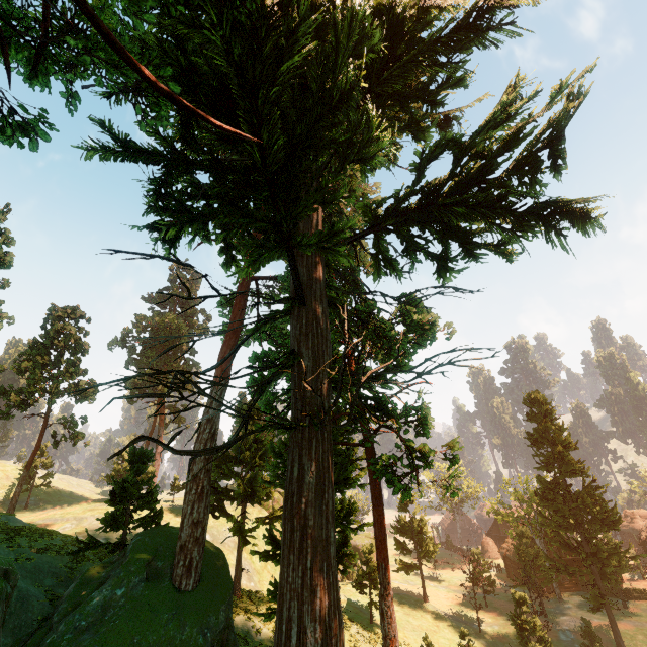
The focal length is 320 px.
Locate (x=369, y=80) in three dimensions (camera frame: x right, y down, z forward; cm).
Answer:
(181, -956, 1272)

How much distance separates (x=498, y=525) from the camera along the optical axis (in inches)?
2480

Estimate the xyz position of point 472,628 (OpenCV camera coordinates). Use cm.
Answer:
(1592, 3253, 3453)

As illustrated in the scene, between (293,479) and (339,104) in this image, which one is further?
(293,479)

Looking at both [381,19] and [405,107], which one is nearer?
[381,19]

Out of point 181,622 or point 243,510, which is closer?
point 181,622

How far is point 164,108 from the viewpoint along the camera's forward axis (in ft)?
16.3

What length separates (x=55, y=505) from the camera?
47.1 m

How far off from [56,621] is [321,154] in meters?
23.4

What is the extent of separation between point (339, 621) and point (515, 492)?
47.7m

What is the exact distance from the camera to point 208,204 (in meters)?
18.2

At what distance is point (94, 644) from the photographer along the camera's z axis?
13828mm

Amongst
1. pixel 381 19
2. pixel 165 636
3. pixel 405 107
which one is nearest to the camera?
pixel 381 19

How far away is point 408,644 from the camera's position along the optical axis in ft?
92.3

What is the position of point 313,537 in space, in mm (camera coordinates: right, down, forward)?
(-241, 5365, 8117)

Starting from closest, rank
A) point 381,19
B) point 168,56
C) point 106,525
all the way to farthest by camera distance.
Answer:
point 168,56 → point 381,19 → point 106,525

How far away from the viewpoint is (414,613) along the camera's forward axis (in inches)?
1350

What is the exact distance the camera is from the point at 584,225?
13508 mm

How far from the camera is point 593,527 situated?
133ft

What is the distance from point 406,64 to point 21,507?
67.3m

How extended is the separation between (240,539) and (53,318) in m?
31.6

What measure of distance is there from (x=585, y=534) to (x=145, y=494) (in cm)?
4397

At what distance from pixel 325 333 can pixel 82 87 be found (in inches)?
326
